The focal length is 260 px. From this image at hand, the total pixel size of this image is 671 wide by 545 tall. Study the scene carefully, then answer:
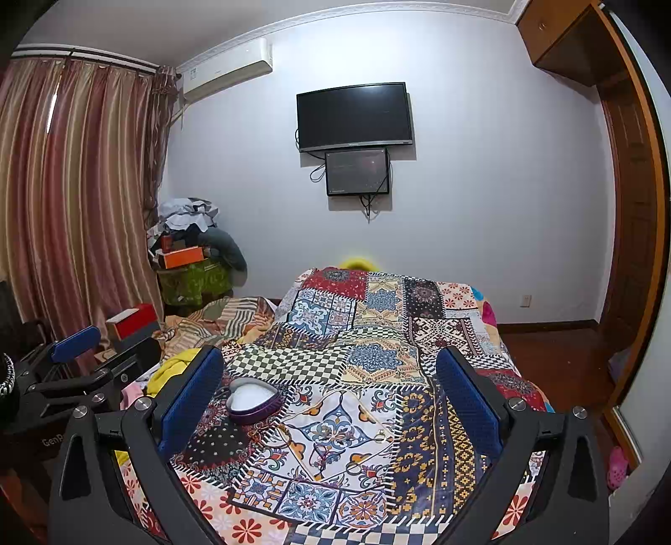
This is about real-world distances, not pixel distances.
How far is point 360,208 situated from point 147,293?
1661 mm

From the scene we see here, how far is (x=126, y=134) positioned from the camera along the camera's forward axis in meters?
1.364

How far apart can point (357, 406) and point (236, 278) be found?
182.4cm

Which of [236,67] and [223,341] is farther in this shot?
[236,67]

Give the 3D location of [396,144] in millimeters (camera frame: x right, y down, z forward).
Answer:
(433, -832, 1438)

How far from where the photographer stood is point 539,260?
1.363m

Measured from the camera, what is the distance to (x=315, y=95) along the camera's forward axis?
4.617 feet

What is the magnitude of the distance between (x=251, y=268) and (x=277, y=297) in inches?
11.81

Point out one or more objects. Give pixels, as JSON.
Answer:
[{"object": "thin ring", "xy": [380, 436]}]

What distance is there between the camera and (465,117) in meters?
1.253

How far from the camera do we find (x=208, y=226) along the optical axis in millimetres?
1718

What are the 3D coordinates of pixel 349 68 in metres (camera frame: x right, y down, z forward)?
(0.150, -1.430, 1.342)

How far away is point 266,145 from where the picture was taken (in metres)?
1.660

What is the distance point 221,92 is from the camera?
1617mm

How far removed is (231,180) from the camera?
180.3 cm

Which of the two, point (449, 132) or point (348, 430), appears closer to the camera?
point (348, 430)

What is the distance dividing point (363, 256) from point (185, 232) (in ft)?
4.046

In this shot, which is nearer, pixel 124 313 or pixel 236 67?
pixel 124 313
